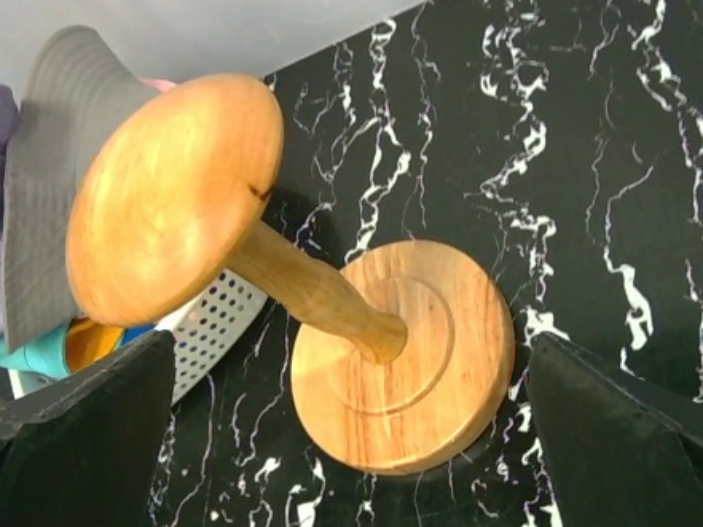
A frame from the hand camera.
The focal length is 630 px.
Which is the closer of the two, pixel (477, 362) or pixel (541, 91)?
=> Pixel (477, 362) sits closer.
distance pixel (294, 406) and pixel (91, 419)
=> Estimated: 35.0 cm.
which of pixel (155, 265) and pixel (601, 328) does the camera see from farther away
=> Pixel (601, 328), I'd say.
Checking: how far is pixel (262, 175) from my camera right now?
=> Pixel (262, 175) sits about 22.9 cm away.
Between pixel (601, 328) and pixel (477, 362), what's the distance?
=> That's roughly 7.3 cm.
